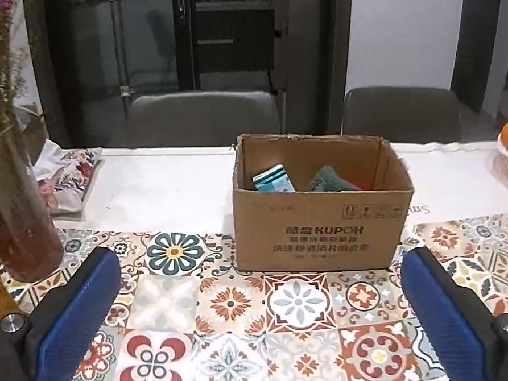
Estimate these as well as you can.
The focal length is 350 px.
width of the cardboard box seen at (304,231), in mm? Around 227 mm.
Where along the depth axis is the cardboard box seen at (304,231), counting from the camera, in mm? Around 447 mm.
